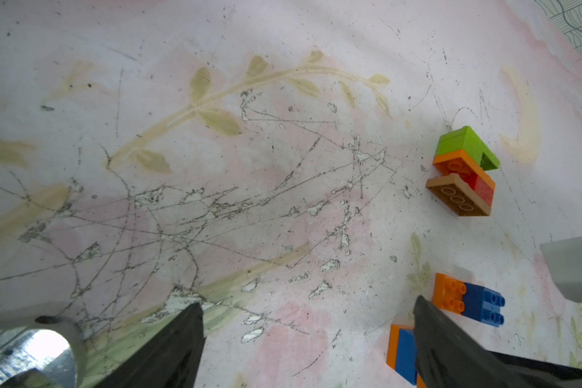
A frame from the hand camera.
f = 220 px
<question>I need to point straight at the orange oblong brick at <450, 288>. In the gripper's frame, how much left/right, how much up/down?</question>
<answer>Right: 14.1 cm / down: 9.3 cm.</answer>
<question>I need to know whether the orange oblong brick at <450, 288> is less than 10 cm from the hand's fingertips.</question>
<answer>No.</answer>
